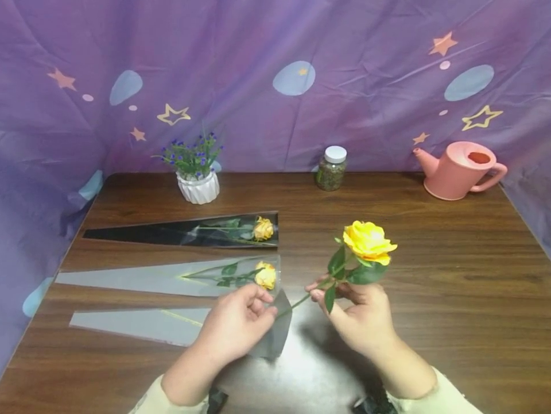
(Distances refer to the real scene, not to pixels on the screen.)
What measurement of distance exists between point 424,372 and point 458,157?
47.6cm

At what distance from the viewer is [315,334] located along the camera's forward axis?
49.6cm

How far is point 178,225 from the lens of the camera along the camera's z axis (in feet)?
2.04

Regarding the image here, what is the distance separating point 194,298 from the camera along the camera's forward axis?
52.1 centimetres

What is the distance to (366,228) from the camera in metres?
0.30

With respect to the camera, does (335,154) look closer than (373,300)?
No

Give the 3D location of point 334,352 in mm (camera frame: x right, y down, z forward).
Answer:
(99, 271, 479)

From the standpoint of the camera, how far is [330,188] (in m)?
0.69

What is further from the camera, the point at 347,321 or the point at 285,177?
the point at 285,177

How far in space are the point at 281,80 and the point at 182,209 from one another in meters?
0.38

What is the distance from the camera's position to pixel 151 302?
515 mm

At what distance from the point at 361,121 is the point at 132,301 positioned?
1.927 ft

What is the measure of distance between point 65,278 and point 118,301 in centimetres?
13.2

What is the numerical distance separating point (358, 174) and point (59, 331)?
72.5 centimetres

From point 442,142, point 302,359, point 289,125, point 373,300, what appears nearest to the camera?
point 373,300

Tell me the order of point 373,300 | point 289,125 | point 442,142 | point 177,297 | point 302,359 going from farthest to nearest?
point 442,142, point 289,125, point 177,297, point 302,359, point 373,300

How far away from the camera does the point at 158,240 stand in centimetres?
60.2

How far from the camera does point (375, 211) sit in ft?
2.17

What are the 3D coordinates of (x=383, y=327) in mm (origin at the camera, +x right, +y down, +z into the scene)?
(128, 159, 339)

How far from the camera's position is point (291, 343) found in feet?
1.58

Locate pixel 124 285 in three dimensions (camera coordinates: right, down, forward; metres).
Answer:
(-0.294, 0.168, 0.534)

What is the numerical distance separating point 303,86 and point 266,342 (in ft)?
1.59

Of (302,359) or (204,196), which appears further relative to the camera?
(204,196)
